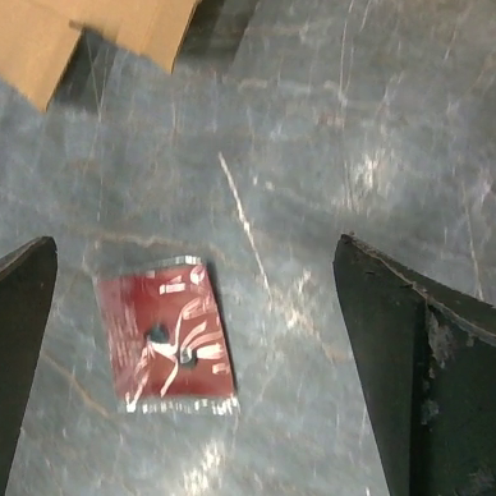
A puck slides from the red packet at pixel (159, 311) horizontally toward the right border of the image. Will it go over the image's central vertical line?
yes
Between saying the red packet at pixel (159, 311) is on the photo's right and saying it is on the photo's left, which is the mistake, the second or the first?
the first
